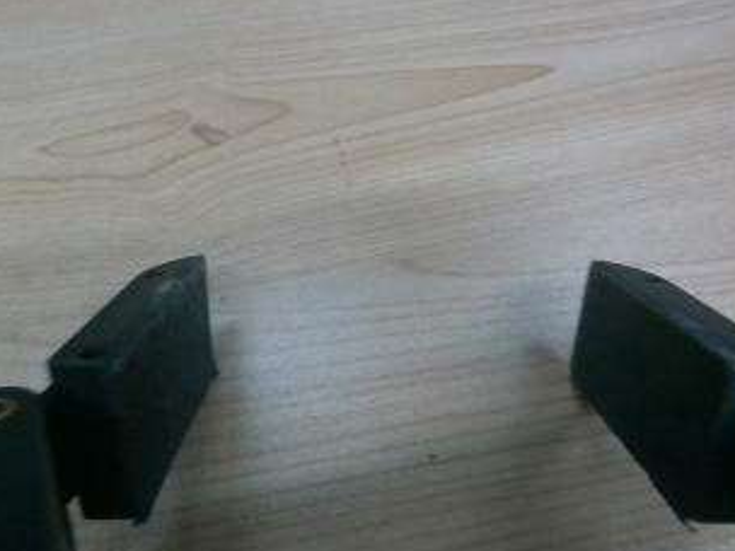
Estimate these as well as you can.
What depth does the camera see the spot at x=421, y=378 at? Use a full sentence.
In this image, the depth of the spot at x=421, y=378 is roughly 0.104 m.
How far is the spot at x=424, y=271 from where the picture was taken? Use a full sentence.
The distance between the camera and the spot at x=424, y=271 comes out to 0.115 m.
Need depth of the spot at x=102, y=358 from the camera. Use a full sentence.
From the viewpoint of this photo, the spot at x=102, y=358 is 0.061 m away.
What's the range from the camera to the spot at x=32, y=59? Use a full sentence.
The spot at x=32, y=59 is at a depth of 0.142 m.
